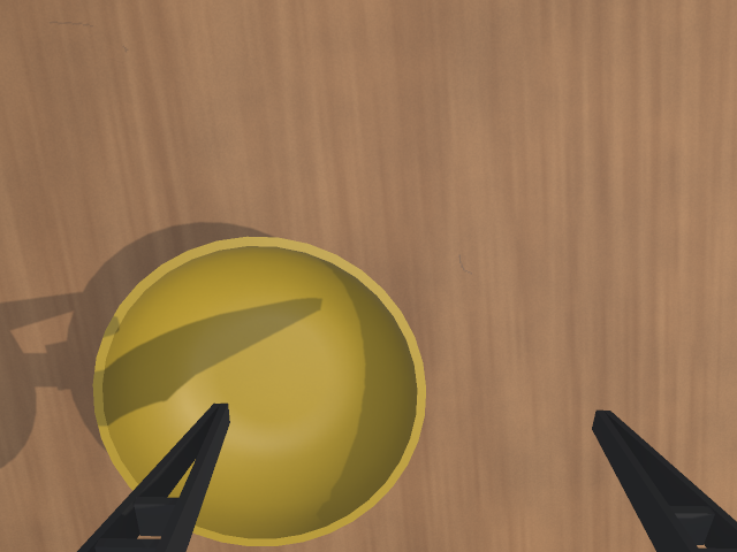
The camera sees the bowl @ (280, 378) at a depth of 206 mm.
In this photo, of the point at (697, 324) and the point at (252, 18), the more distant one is the point at (697, 324).
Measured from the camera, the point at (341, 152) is 196 mm away.
